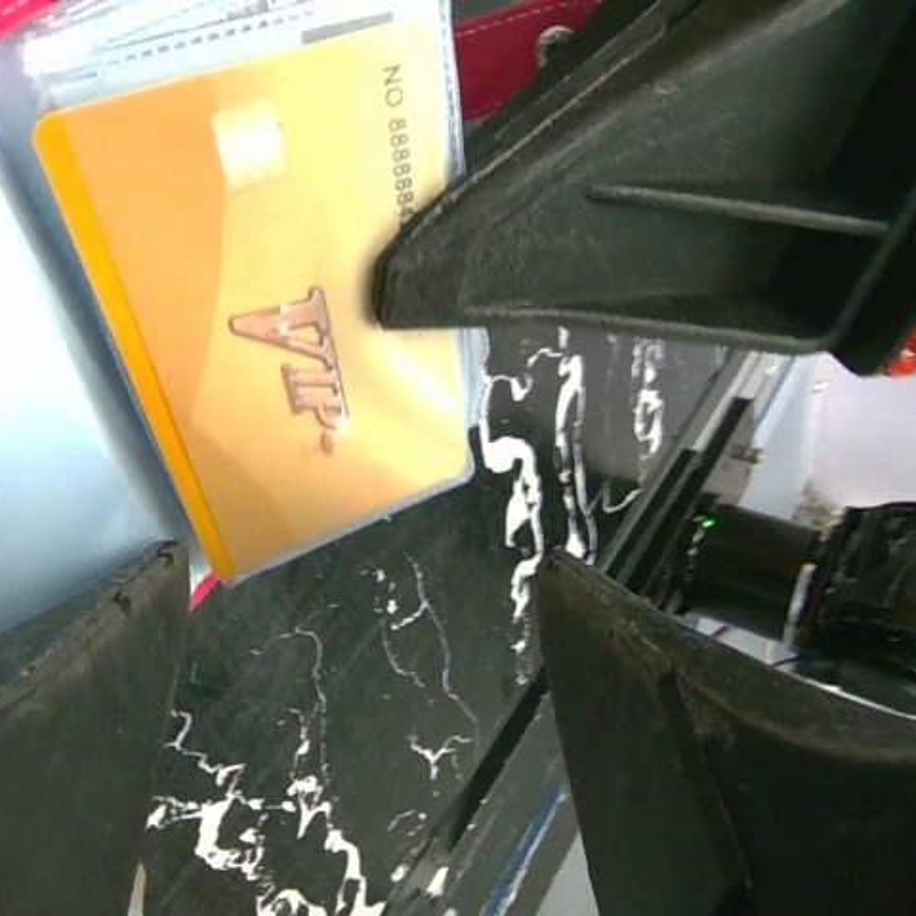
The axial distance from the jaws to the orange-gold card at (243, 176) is 2.2 cm.
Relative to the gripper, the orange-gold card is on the left.
